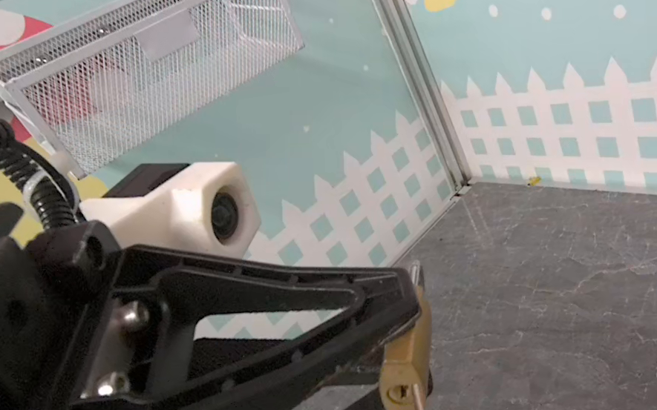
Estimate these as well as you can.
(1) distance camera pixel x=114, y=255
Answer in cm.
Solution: 14.6 cm
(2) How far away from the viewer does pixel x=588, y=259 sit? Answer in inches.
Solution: 20.9 in
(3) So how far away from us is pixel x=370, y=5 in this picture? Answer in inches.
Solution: 31.0 in
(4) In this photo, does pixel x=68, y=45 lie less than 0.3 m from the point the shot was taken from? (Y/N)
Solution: N
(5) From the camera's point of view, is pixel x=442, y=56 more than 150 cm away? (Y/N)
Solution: N
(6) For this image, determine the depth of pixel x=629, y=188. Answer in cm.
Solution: 61.8 cm
